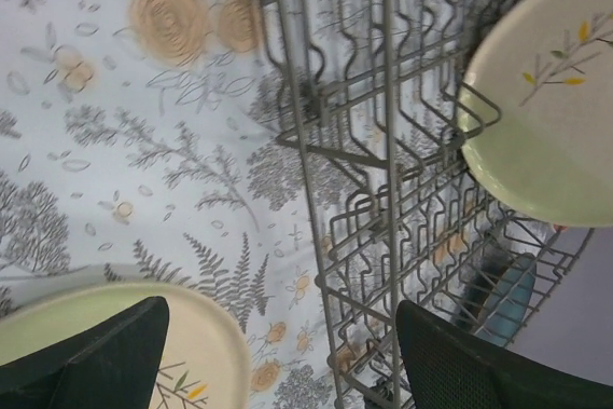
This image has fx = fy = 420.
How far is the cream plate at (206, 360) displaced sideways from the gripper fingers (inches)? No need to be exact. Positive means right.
-2
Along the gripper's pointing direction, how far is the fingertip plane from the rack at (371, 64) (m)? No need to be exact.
0.20
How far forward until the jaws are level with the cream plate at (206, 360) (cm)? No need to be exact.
4
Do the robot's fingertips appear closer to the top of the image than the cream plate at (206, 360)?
yes
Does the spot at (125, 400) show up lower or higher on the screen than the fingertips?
lower
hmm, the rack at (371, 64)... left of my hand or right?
right
